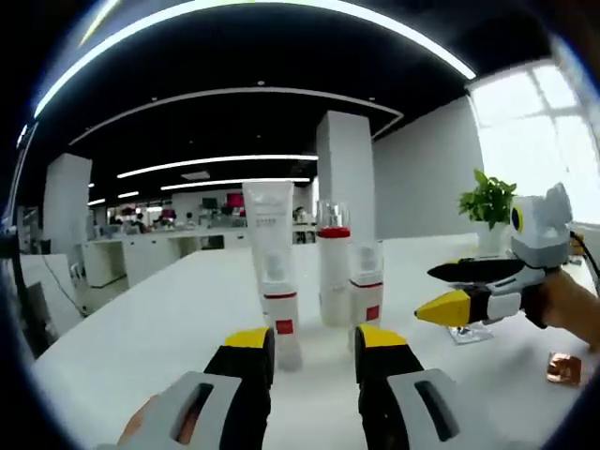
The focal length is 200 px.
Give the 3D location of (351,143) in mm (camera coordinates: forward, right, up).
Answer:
(2739, 628, 1412)

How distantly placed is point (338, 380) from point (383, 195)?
391.7cm

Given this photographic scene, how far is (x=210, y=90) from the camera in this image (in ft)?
6.146

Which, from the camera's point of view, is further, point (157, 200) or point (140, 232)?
point (157, 200)

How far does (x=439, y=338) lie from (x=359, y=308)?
0.399 feet

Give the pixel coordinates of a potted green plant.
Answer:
(487,211)

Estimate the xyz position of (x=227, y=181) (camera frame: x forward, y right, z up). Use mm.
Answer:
(4790, -2168, 1468)

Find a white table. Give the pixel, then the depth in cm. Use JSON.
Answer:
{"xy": [169, 309], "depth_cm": 26.7}

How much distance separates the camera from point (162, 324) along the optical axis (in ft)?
0.708

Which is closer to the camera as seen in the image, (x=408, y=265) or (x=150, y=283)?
(x=150, y=283)

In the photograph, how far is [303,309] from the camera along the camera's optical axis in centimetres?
30.3

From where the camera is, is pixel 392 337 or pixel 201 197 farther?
pixel 201 197

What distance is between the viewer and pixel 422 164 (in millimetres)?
2609

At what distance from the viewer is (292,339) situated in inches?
6.43

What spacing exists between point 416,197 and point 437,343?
3.182 metres

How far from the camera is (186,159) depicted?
3.801m

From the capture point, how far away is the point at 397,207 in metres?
3.322

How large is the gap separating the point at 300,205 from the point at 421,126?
344.8 centimetres

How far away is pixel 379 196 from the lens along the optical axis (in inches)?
150.80
